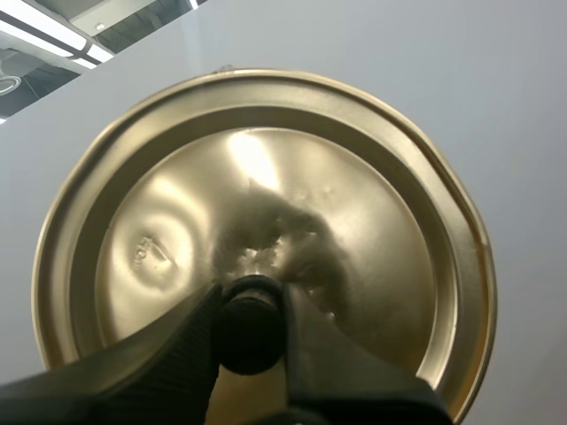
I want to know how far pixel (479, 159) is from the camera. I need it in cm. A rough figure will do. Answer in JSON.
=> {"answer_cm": 38}
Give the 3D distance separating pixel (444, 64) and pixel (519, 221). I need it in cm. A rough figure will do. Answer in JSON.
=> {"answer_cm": 20}
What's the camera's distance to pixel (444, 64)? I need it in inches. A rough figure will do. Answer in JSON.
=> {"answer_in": 15}
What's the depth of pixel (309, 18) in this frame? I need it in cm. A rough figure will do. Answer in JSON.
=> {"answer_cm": 41}
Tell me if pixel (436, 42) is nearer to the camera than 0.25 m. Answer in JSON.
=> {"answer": false}
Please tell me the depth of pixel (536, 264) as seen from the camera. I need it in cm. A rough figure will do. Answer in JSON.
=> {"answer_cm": 39}
